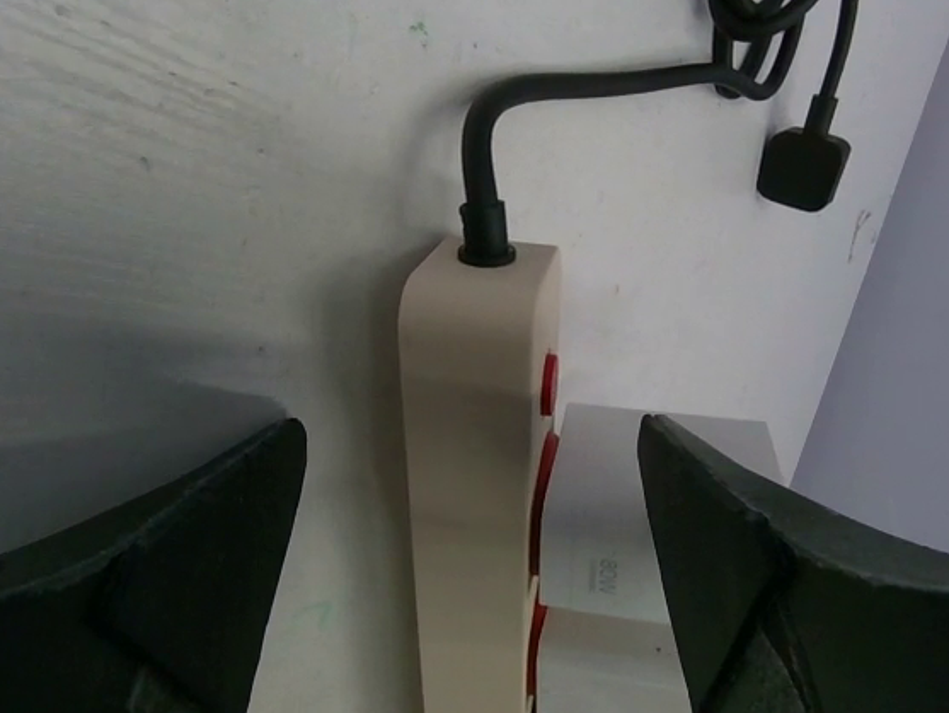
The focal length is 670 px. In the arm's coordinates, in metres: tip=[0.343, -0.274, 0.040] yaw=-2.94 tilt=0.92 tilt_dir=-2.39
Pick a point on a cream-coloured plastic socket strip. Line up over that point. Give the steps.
Cream-coloured plastic socket strip: at (476, 328)
Going straight down, the gripper lands at: (472, 427)
Gap right in the image ≈ -0.005 m
Gap up in the image ≈ 0.027 m
Image right, in the arm's axes = (cos(yaw), sin(yaw)) = (cos(-2.94), sin(-2.94)) = (-0.980, -0.200)
Image up, in the arm's axes = (-sin(yaw), cos(yaw)) = (0.200, -0.980)
Move = gap right × image right + gap up × image up = -0.005 × (-0.980, -0.200) + 0.027 × (0.200, -0.980) = (0.010, -0.025) m
Goal = tip + move = (0.343, -0.274) + (0.010, -0.025) = (0.353, -0.299) m
Length of the move = √(0.010² + (-0.025)²) = 0.027 m
Lined up before the move (within 0.02 m)? 0.027 ≥ 0.02, so no
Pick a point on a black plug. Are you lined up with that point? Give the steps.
Black plug: at (806, 159)
Going straight down, the gripper lands at: (472, 427)
Gap right in the image ≈ 0.242 m
Gap up in the image ≈ 0.026 m
Image right, in the arm's axes = (cos(yaw), sin(yaw)) = (cos(-2.94), sin(-2.94)) = (-0.980, -0.200)
Image up, in the arm's axes = (-sin(yaw), cos(yaw)) = (0.200, -0.980)
Move = gap right × image right + gap up × image up = 0.242 × (-0.980, -0.200) + 0.026 × (0.200, -0.980) = (-0.232, -0.074) m
Goal = tip + move = (0.343, -0.274) + (-0.232, -0.074) = (0.111, -0.348) m
Length of the move = √((-0.232)² + (-0.074)²) = 0.244 m
Lined up (within 0.02 m)? 0.244 ≥ 0.02, so no
